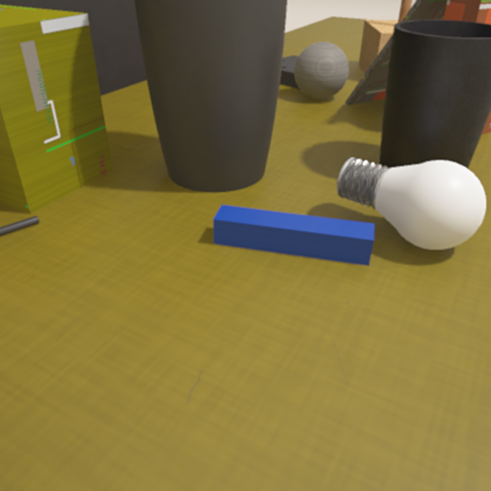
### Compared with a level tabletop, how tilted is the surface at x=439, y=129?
about 86°

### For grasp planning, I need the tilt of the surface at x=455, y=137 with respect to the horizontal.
about 86°

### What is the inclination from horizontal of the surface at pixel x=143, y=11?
about 88°

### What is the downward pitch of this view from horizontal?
about 34°

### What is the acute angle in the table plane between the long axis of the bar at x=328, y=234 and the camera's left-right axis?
about 14°

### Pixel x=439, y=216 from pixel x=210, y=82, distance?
about 148 millimeters

